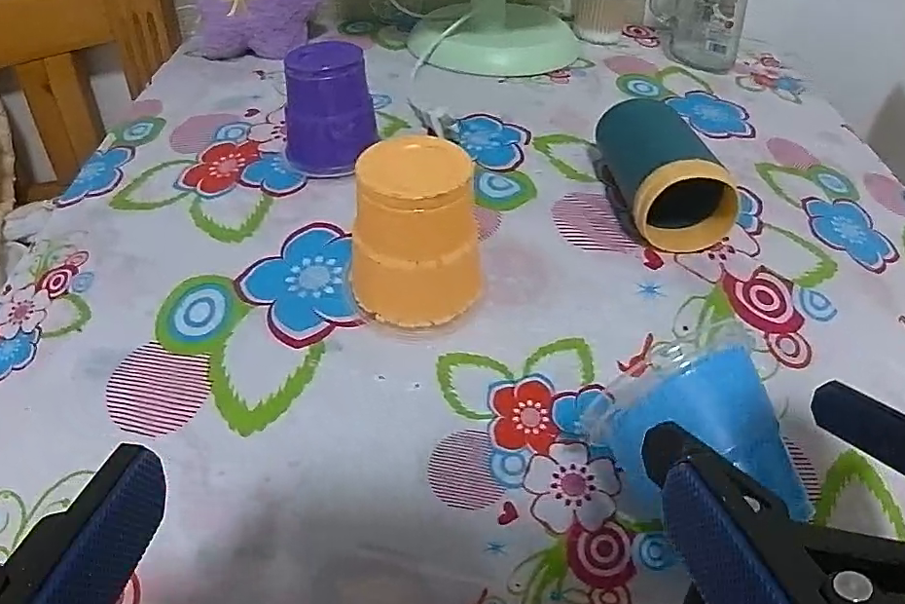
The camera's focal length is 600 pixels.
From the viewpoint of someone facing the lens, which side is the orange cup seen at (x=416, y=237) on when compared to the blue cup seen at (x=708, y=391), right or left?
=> Right.
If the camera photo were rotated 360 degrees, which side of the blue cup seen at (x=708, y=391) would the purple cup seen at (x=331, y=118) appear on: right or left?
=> Left.
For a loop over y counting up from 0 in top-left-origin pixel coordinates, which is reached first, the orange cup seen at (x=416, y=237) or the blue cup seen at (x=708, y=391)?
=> The orange cup.
